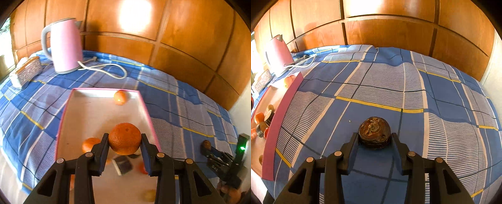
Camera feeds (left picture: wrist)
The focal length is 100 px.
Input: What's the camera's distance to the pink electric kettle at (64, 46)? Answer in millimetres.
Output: about 278 mm
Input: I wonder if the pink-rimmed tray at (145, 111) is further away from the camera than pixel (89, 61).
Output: no
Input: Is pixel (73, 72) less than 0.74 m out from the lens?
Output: yes
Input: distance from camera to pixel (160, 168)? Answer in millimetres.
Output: about 58 mm
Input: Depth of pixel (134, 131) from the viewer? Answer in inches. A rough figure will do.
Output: about 4 in
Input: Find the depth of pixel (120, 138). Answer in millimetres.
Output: about 94 mm
